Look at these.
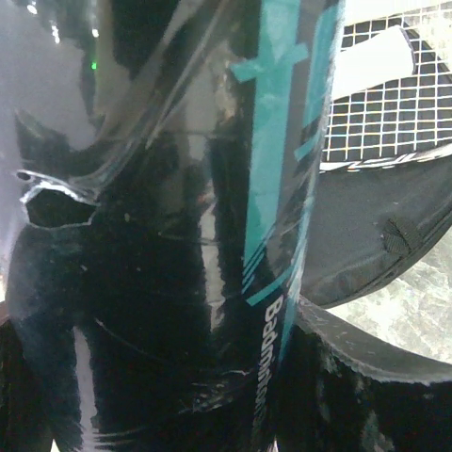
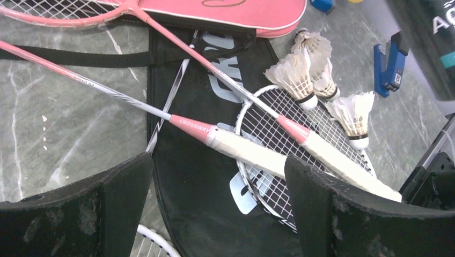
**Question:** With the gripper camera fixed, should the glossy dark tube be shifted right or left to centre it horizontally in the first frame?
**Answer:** right

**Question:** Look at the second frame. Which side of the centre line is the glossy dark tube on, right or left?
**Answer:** right

